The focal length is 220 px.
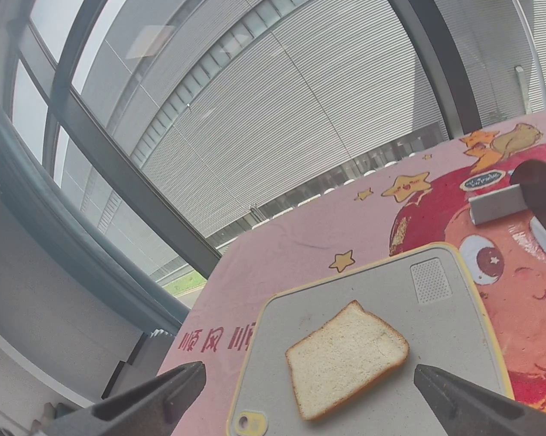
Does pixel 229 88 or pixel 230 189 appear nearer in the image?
pixel 229 88

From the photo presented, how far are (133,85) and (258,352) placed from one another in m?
1.016

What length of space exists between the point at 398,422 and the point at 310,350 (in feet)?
0.321

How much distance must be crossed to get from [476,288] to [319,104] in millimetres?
707

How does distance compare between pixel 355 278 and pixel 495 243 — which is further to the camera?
pixel 355 278

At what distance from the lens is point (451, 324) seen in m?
0.124

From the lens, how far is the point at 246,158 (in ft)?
2.915

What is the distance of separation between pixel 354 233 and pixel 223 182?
775 millimetres

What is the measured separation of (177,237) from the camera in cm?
120.5

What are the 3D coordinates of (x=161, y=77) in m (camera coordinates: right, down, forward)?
(-0.430, -0.537, 0.762)

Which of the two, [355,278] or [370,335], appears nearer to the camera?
[370,335]

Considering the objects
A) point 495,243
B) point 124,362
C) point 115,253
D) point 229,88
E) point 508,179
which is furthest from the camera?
point 124,362

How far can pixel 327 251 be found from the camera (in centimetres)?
31.5

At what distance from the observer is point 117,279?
1462mm

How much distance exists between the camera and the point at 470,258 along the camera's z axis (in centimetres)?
15.6

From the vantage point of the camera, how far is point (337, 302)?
0.729 ft

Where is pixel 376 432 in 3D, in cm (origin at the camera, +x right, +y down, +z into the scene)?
(6.6, 14.5, 9.8)

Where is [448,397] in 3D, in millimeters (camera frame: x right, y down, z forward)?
(63, 64, 49)

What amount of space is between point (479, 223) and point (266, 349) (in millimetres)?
276

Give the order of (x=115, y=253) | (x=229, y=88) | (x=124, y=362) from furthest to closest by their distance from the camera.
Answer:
1. (x=124, y=362)
2. (x=115, y=253)
3. (x=229, y=88)

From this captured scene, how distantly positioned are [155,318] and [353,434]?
1871mm

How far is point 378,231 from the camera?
0.275 metres

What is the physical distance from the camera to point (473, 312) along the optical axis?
118mm
